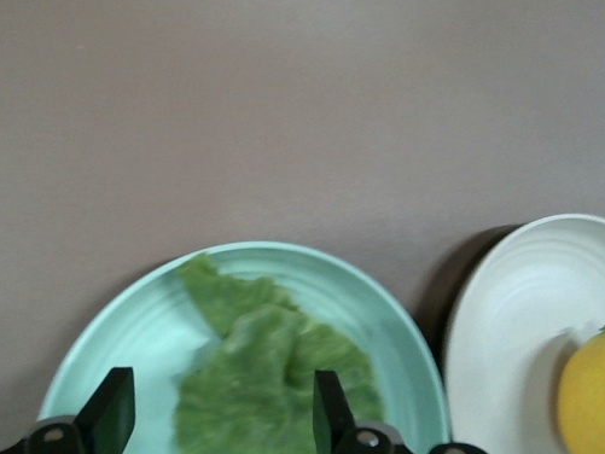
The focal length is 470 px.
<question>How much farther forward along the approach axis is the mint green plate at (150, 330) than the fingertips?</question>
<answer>5.8 cm along the approach axis.</answer>
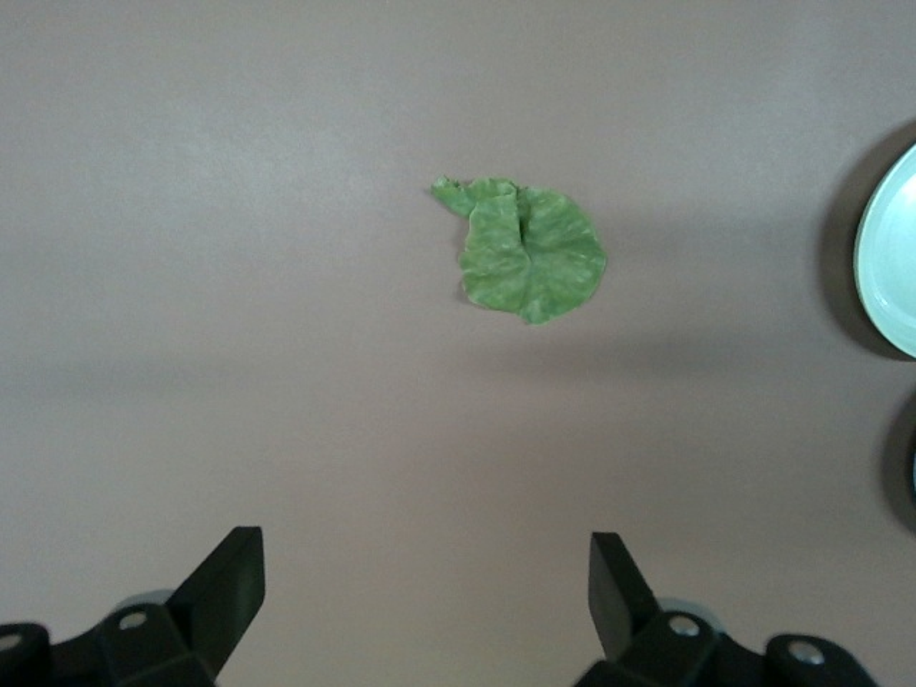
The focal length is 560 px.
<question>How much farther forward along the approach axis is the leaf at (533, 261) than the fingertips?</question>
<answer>28.0 cm along the approach axis.</answer>
